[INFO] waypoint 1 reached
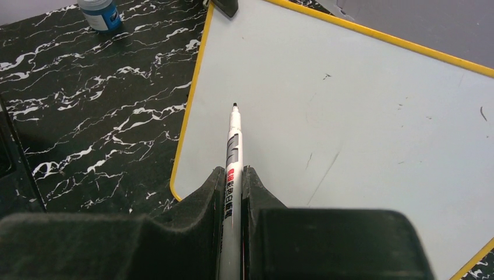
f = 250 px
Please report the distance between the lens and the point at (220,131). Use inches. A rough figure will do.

12 inches

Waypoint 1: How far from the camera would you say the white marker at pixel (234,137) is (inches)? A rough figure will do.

6 inches

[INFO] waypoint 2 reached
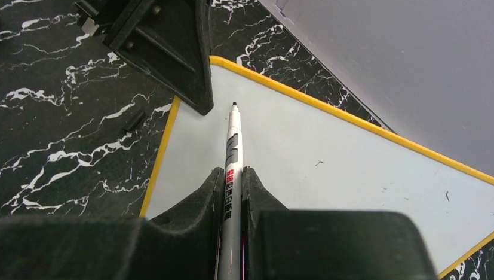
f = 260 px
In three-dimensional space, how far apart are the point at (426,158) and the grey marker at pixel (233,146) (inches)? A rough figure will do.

7 inches

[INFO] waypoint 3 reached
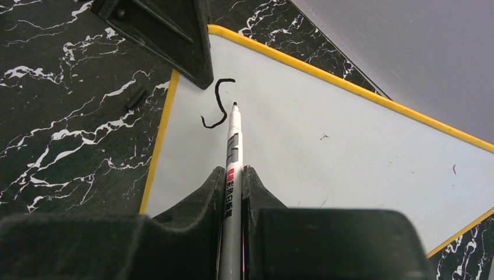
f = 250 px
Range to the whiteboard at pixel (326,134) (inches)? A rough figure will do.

9 inches

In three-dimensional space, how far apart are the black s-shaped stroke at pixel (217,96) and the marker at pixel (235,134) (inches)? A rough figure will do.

2 inches

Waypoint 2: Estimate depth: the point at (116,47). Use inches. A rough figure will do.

6 inches

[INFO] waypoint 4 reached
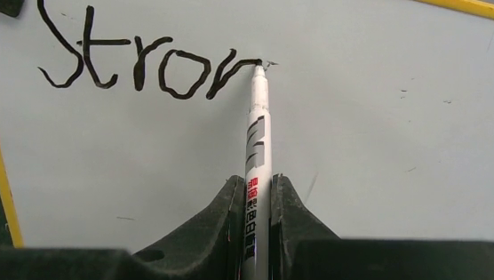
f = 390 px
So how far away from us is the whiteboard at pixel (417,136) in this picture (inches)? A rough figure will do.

8 inches

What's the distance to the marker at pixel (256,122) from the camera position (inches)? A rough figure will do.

6 inches

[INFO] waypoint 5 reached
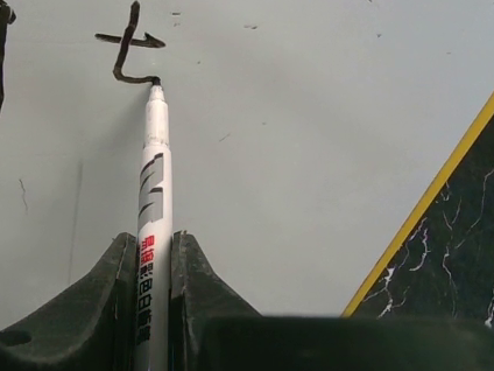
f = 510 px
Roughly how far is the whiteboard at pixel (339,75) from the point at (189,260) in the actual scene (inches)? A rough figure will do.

4 inches

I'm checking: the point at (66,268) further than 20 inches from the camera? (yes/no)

No

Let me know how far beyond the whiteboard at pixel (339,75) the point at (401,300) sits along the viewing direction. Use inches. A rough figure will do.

9 inches

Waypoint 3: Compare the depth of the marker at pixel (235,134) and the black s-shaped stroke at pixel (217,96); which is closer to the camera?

The marker

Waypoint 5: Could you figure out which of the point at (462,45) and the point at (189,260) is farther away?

The point at (462,45)

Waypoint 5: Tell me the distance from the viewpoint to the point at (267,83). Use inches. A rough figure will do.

7 inches

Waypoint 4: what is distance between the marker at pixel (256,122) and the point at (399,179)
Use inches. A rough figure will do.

5 inches

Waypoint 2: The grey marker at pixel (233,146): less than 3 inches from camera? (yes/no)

No

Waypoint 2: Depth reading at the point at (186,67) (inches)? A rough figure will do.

7 inches

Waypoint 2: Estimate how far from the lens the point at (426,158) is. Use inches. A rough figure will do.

9 inches

